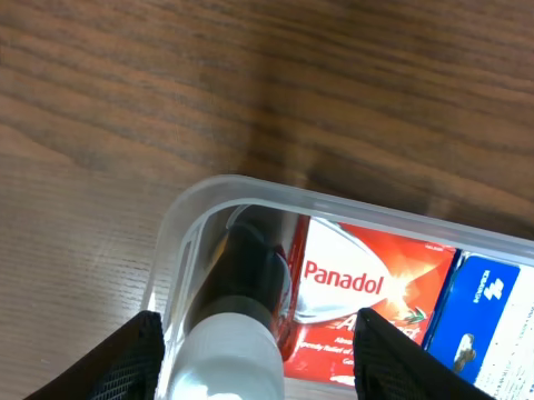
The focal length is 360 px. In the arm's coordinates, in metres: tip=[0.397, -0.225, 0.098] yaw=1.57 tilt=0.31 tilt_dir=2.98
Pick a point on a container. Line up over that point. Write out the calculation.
Container: at (203, 209)
Spot straight below the gripper: (237, 234)
Gap right in the picture ≈ -0.018 m
Gap up in the picture ≈ 0.014 m
Picture right, in the arm's axes = (cos(yaw), sin(yaw)) = (cos(1.57), sin(1.57)) = (0.001, 1.000)
Picture up, in the arm's axes = (-sin(yaw), cos(yaw)) = (-1.000, 0.001)
Move = gap right × picture right + gap up × picture up = -0.018 × (0.001, 1.000) + 0.014 × (-1.000, 0.001) = (-0.014, -0.018) m
Goal = tip + move = (0.397, -0.225) + (-0.014, -0.018) = (0.383, -0.243) m
Distance to move = √((-0.014)² + (-0.018)²) = 0.023 m
Lined up before moving (within 0.02 m)? 0.023 ≥ 0.02, so no
